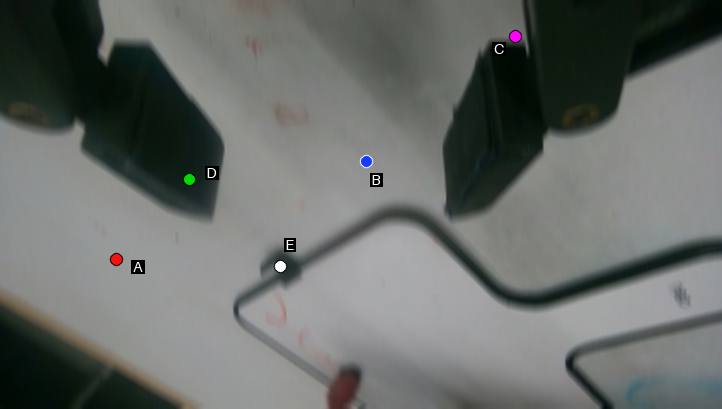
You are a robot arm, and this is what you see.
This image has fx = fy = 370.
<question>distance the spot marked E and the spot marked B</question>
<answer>Just about 8.4 cm.</answer>
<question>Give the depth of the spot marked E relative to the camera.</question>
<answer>It's 20.0 cm away.</answer>
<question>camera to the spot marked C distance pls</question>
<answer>11.2 cm or so.</answer>
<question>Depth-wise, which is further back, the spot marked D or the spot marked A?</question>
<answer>I think the spot marked A.</answer>
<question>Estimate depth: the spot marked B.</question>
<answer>Its depth is about 15.2 cm.</answer>
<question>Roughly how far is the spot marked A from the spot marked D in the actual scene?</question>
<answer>20.6 cm or so.</answer>
